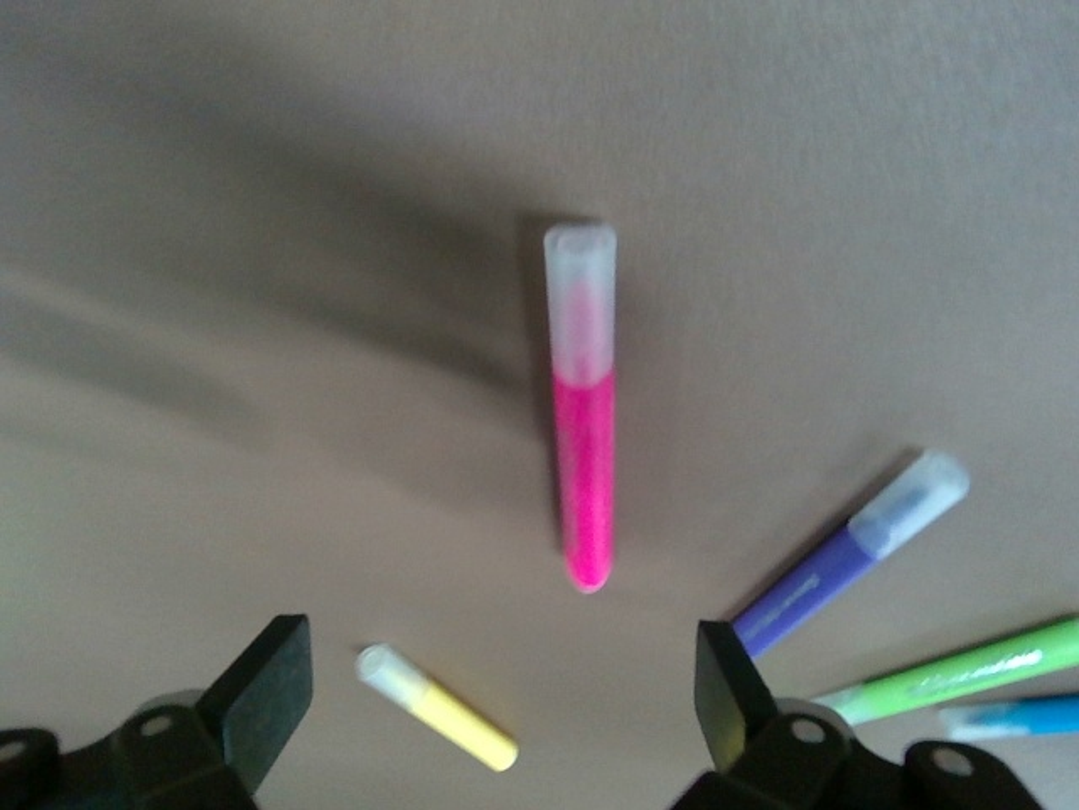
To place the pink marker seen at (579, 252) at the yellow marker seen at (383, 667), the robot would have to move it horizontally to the left in the image.
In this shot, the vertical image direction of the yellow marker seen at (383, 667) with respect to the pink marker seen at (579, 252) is down.
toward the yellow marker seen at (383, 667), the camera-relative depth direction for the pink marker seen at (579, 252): farther
